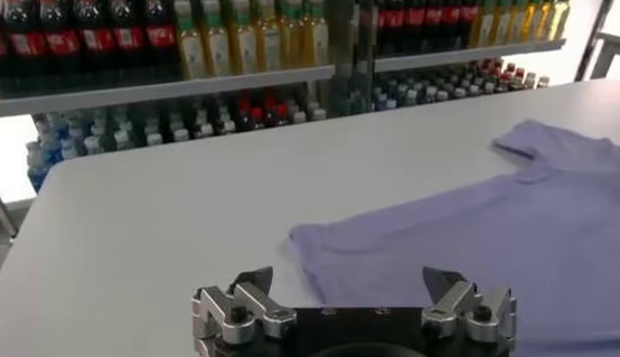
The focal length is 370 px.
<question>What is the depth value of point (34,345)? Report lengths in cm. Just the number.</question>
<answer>28.4</answer>
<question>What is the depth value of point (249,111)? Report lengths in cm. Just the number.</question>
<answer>113.9</answer>
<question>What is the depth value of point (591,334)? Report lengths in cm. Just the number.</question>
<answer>26.8</answer>
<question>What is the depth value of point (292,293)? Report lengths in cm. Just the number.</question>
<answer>32.1</answer>
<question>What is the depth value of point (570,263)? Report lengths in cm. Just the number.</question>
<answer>33.2</answer>
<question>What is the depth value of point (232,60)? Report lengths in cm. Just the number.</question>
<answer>104.3</answer>
